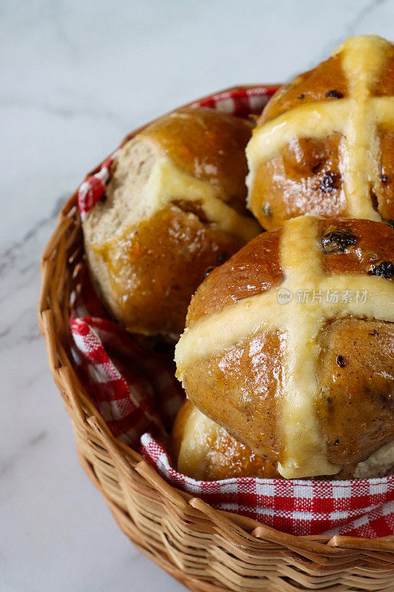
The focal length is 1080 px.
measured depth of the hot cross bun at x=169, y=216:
36.7 cm
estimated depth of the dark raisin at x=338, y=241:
31.8 cm
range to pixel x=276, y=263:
31.8 cm
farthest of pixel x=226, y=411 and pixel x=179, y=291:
Pixel x=179, y=291
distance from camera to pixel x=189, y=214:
36.9 cm
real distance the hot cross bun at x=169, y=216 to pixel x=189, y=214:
0.7 cm
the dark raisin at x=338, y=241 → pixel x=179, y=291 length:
7.1 cm
